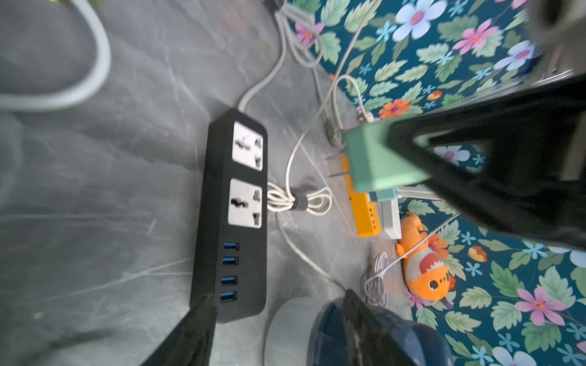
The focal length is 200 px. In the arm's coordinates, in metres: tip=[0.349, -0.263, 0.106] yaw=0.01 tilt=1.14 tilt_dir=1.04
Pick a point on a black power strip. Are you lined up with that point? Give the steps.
Black power strip: pixel (232, 172)
Where the gripper would land if it went straight down: (193, 294)
Offset right in the image: about 0.002 m
Offset up in the image: about 0.082 m
Image right, in the arm's axes = (cos(yaw), sin(yaw)) = (cos(0.01), sin(0.01)) = (1.000, 0.010)
Image up, in the arm's axes = (-sin(yaw), cos(yaw)) = (-0.010, 1.000)
Move = offset right * image right + offset up * image up = 0.002 * (1.000, 0.010) + 0.082 * (-0.010, 1.000) = (0.001, 0.082) m
New position = tip + move = (0.349, -0.263) + (0.001, 0.082) = (0.350, -0.181) m
Length of the move = sqrt(0.001^2 + 0.082^2) = 0.082 m
Lined up (within 0.02 m)? 0.082 >= 0.02, so no
